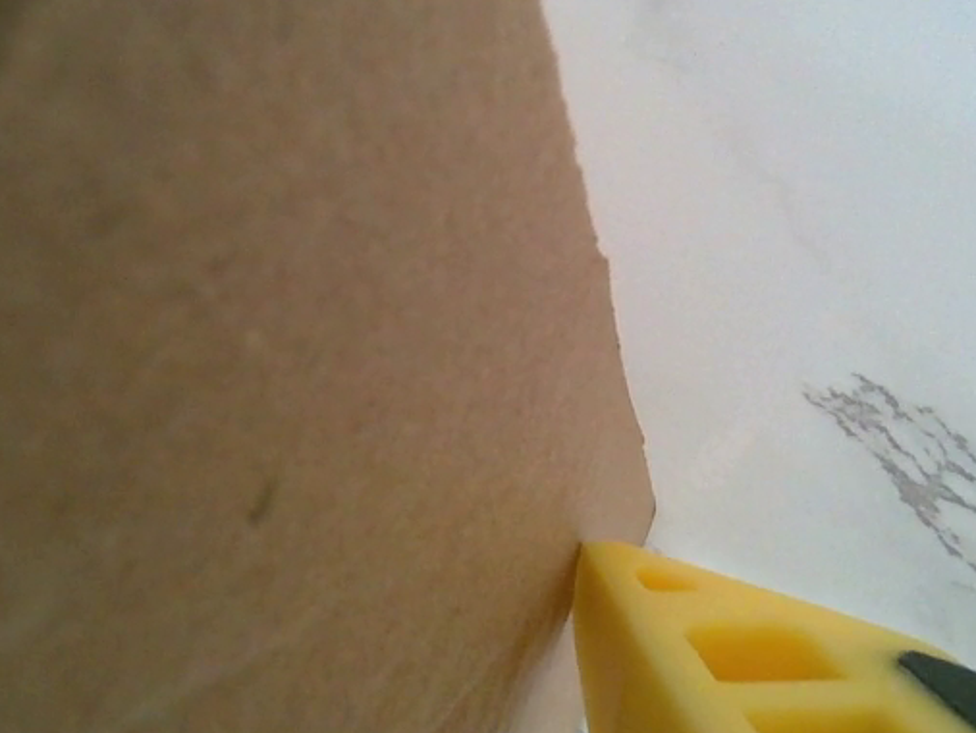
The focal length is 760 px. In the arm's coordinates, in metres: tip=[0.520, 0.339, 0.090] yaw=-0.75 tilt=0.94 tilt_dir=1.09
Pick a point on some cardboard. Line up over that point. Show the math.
Cardboard: pixel (114, 87)
Going straight down, the gripper lands at: (424, 579)
Offset right in the picture ~ 0.011 m (as if seen from straight overhead; perspective puts the point's pixel left of the landing spot)
Offset up in the picture ~ 0.016 m
Picture right, in the arm's axes = (cos(yaw), sin(yaw)) = (cos(-0.75), sin(-0.75)) = (0.732, -0.682)
Picture up, in the arm's axes = (-sin(yaw), cos(yaw)) = (0.682, 0.732)
Move = offset right * picture right + offset up * picture up = 0.011 * (0.732, -0.682) + 0.016 * (0.682, 0.732) = (0.019, 0.004) m
Goal = tip + move = (0.520, 0.339) + (0.019, 0.004) = (0.539, 0.343) m
Length of the move = sqrt(0.019**2 + 0.004**2) = 0.019 m
Lined up already (within 0.02 m)? 0.019 < 0.02, so yes
